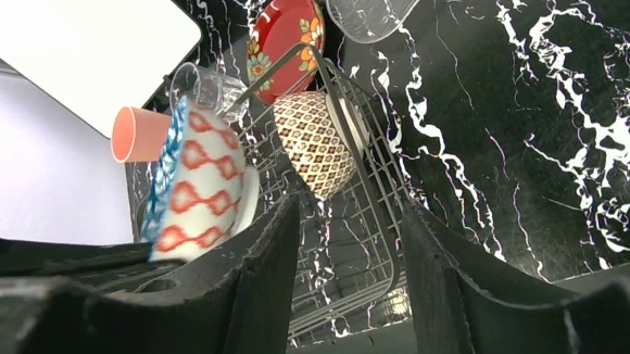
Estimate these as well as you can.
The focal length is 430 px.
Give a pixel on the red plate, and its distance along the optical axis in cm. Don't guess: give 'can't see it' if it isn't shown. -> <285, 29>, 59.4 cm
